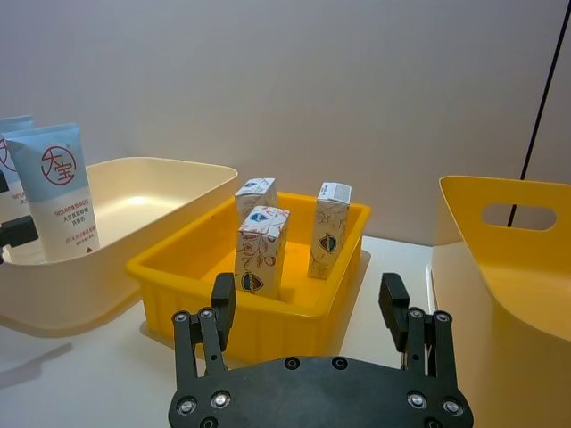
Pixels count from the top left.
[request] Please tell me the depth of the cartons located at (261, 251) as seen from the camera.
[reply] Its depth is about 29.3 centimetres.
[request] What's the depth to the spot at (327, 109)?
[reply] 48.6 centimetres, roughly.
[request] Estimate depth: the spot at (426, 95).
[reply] About 43.8 centimetres.
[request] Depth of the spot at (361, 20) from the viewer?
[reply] Its depth is about 43.3 centimetres.
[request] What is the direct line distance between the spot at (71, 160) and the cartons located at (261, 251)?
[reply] Around 21.9 centimetres, point to point.
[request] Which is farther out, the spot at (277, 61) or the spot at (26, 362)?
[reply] It would be the spot at (277, 61).
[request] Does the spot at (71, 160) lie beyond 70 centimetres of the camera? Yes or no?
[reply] No
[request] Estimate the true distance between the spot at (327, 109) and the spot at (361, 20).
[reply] Best guess: 11.5 centimetres.
